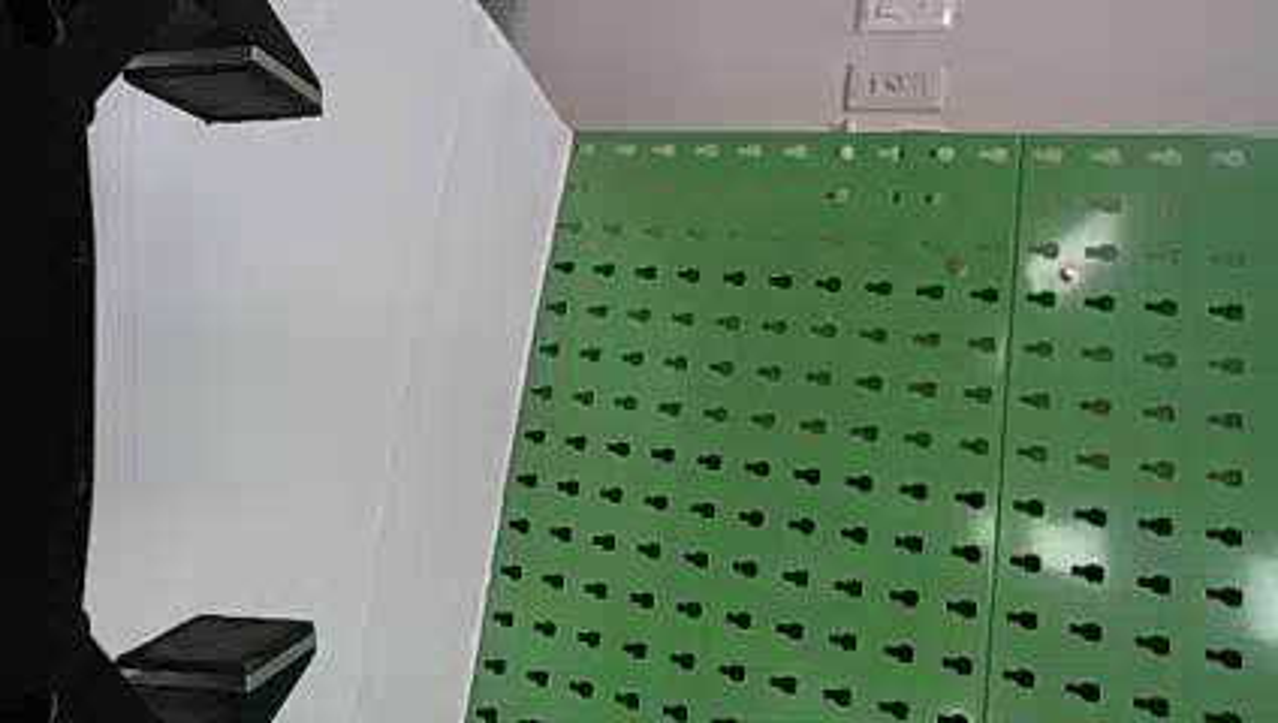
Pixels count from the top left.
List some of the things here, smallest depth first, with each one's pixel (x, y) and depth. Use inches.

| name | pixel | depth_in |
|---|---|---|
| green metal pegboard | [1137, 573] | 22.1 |
| green metal pegboard | [755, 477] | 25.9 |
| white wall socket | [869, 85] | 33.5 |

